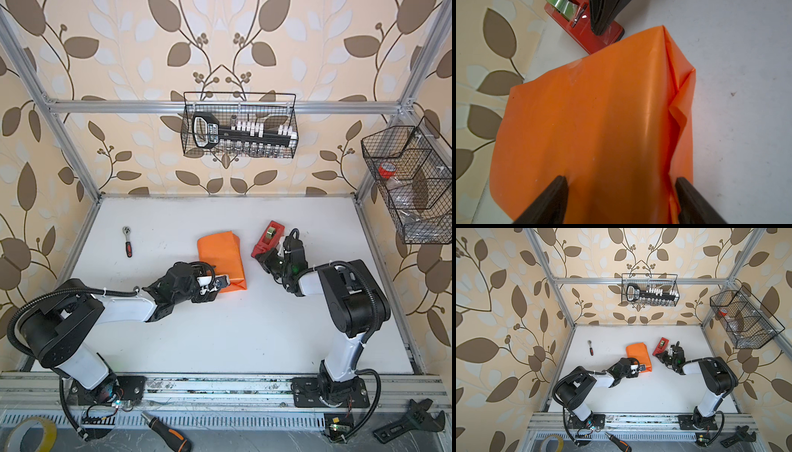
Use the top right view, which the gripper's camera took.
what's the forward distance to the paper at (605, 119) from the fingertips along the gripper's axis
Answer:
That'd be 1.9 centimetres.
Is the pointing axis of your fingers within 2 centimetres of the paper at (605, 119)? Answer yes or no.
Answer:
No.
